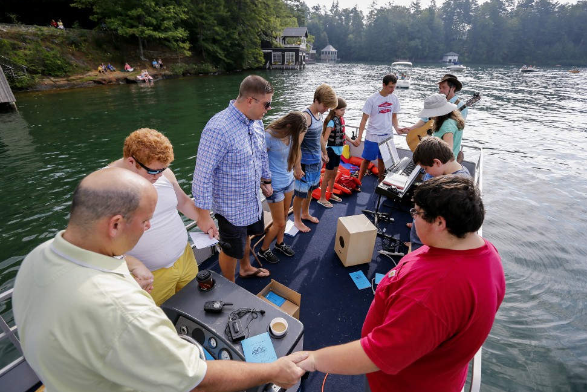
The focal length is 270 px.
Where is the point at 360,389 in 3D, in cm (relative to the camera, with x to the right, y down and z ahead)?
(56, 162, 229)

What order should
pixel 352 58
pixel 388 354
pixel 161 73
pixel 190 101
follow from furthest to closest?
pixel 352 58 > pixel 161 73 > pixel 190 101 > pixel 388 354

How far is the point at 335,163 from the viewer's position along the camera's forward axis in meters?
4.52

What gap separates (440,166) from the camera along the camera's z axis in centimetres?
248

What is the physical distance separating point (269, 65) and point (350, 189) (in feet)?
128

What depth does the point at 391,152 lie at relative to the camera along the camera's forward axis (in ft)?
14.7

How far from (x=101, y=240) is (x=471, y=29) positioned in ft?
301

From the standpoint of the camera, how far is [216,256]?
361 centimetres

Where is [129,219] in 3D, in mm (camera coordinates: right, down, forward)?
(-623, 88, 1030)

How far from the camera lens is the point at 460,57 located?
64635mm

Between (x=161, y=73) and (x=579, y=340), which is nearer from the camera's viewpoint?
(x=579, y=340)

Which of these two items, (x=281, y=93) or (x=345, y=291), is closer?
(x=345, y=291)

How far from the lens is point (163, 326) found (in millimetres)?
944

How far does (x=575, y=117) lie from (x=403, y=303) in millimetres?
21802

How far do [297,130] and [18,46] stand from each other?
26674 mm

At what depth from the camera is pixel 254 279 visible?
3.32 m

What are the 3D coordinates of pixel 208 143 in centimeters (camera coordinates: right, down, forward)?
(-68, -42, 218)

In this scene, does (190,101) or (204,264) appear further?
(190,101)

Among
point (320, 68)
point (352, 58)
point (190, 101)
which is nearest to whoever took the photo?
point (190, 101)

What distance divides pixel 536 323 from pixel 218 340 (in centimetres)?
434

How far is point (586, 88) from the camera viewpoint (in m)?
25.4

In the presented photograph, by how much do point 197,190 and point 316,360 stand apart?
5.05 ft

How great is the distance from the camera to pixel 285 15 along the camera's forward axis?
145 feet
